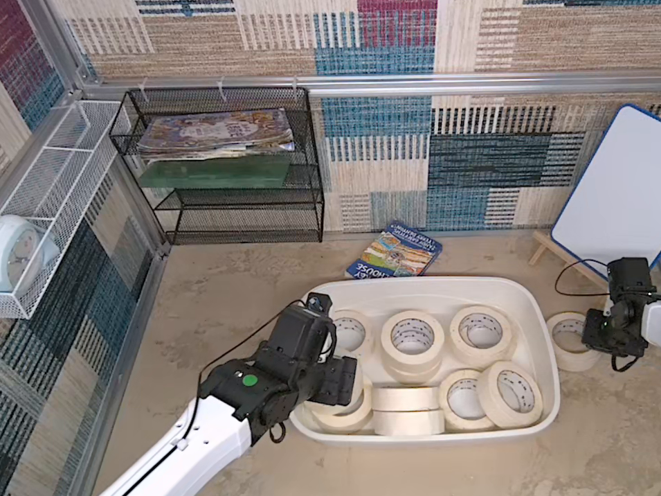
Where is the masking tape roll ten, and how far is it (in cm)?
(509, 396), 95.9 cm
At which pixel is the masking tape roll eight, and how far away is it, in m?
(385, 421), 0.852 m
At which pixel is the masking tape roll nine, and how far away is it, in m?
(461, 409), 0.943 m
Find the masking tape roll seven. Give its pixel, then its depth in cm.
(403, 397), 88.2 cm
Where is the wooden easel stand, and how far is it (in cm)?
(544, 242), 112.3 cm
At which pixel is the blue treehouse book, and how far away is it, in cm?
(398, 250), 116.9 cm
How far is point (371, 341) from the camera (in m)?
1.015
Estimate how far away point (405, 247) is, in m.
1.176
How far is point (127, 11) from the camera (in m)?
0.866
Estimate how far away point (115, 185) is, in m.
1.096
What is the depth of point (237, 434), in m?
0.512
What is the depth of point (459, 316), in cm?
100.3
